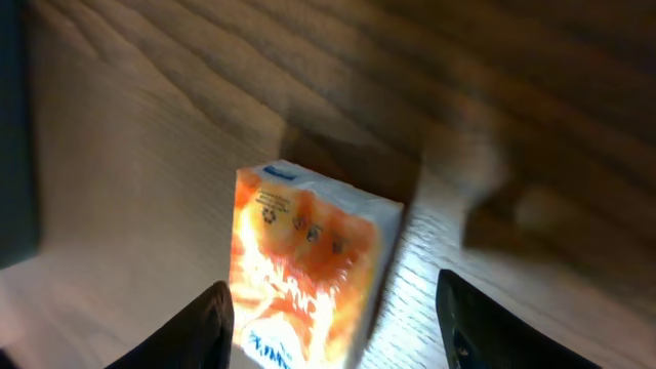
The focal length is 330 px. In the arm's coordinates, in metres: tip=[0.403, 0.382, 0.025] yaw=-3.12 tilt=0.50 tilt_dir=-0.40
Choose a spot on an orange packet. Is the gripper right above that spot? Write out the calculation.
Orange packet: pixel (306, 268)
Spot straight below the gripper: (328, 301)
Gap right in the image ~ -0.007 m
Gap up in the image ~ 0.009 m
Image right, in the arm's axes = (cos(yaw), sin(yaw)) = (cos(-3.12), sin(-3.12)) = (-1.000, -0.022)
Image up, in the arm's axes = (-sin(yaw), cos(yaw)) = (0.022, -1.000)
Move = gap right * image right + gap up * image up = -0.007 * (-1.000, -0.022) + 0.009 * (0.022, -1.000) = (0.007, -0.009) m
Target = tip + move = (0.403, 0.382) + (0.007, -0.009) = (0.410, 0.373) m
Length of the move = sqrt(0.007**2 + (-0.009)**2) = 0.011 m
Lined up (within 0.02 m)? 0.011 < 0.02, so yes
